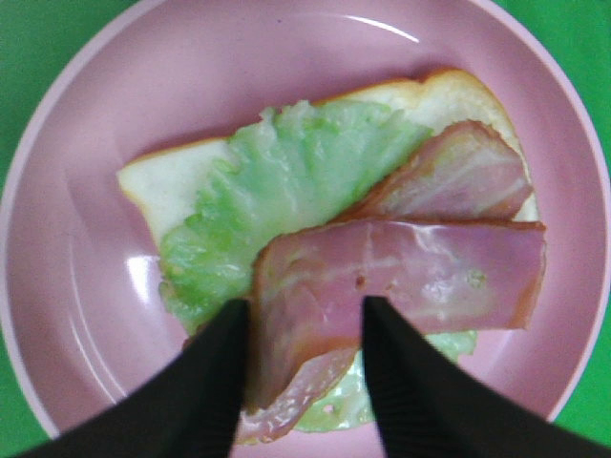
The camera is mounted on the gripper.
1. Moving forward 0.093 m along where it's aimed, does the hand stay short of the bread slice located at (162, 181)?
no
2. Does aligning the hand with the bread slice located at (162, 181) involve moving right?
no
